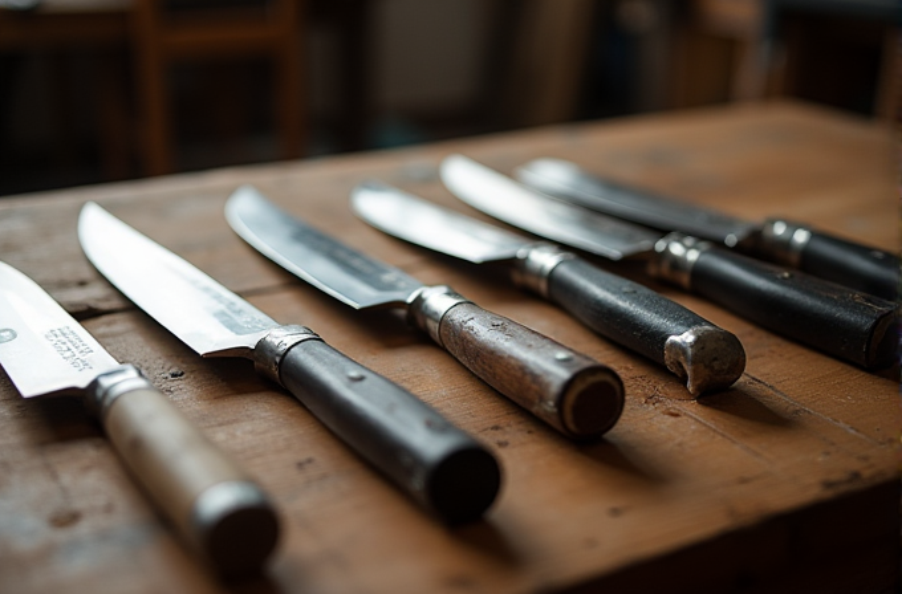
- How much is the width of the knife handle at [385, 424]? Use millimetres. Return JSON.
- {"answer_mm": 27}
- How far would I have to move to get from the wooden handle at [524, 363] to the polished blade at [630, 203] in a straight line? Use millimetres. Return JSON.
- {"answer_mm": 238}
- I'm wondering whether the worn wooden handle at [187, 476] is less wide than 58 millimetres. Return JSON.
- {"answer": true}
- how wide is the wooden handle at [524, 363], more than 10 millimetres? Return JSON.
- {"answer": true}
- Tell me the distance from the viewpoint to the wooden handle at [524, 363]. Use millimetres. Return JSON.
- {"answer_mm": 508}
